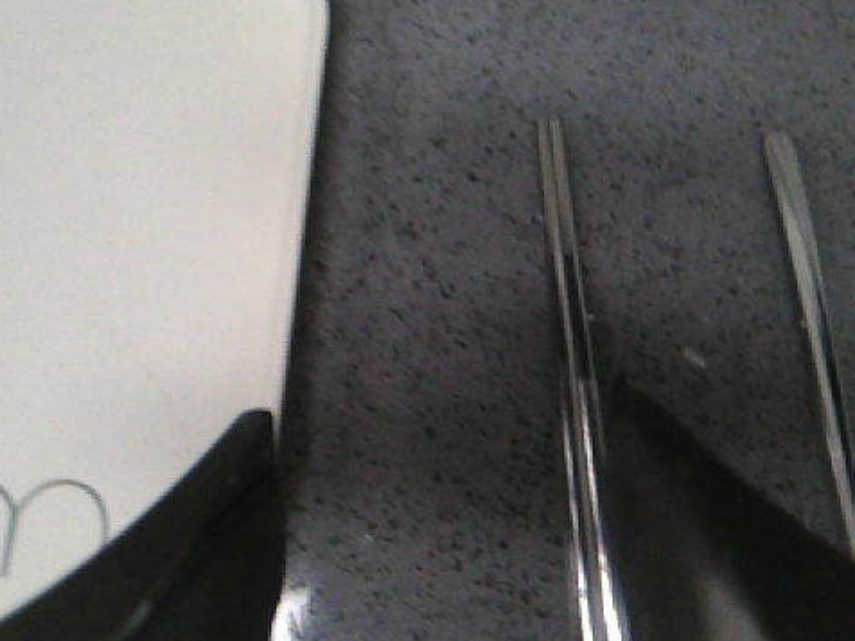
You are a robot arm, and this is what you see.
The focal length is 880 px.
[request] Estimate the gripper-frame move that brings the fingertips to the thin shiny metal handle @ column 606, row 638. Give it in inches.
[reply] right: 1.6 in, down: 4.2 in, forward: 3.0 in
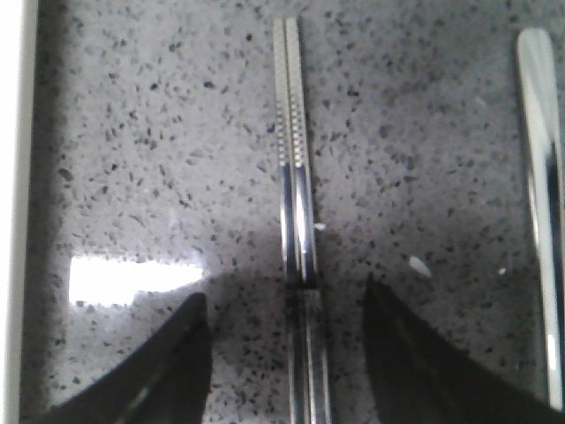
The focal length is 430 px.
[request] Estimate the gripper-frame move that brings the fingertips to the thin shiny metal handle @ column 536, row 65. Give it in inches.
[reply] right: 2.6 in, up: 2.5 in, forward: 1.1 in
